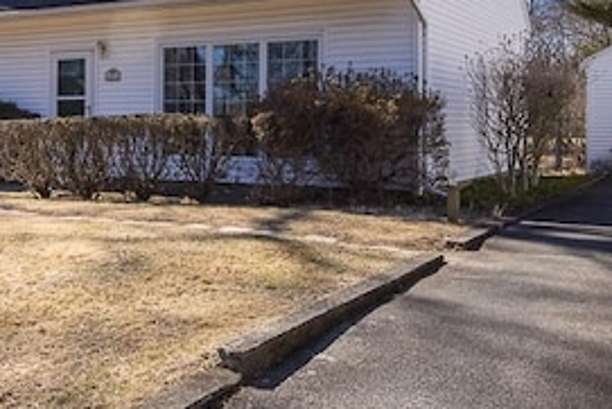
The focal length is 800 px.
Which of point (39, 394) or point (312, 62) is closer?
point (39, 394)

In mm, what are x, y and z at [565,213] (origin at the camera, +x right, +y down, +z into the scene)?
(3327, 75, 11064)

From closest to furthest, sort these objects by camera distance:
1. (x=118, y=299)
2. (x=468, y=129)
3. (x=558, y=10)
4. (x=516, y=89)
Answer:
1. (x=118, y=299)
2. (x=516, y=89)
3. (x=468, y=129)
4. (x=558, y=10)

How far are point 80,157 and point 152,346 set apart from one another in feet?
22.3

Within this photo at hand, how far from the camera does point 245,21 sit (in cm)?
1208

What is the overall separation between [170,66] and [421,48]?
4044 mm

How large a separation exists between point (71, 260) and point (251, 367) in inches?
97.9

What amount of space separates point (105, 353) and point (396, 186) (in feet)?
23.5

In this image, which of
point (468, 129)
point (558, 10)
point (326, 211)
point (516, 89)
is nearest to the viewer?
point (326, 211)

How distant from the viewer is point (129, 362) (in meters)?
3.71

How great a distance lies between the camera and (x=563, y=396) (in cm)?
384

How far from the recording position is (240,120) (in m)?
10.1

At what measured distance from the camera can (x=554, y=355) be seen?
4.44 meters

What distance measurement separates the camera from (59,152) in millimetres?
10280

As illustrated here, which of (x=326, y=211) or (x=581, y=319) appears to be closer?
(x=581, y=319)

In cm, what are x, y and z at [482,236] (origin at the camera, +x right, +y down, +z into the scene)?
(168, 28, 817)

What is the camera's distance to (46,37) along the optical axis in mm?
13535

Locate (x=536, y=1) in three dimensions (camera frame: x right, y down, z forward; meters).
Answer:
(8.97, -8.09, 32.42)

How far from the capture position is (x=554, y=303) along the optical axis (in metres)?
5.61

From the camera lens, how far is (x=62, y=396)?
10.6 ft

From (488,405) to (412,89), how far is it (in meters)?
7.11

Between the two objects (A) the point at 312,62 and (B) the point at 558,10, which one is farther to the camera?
(B) the point at 558,10

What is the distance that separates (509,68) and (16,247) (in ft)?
26.5
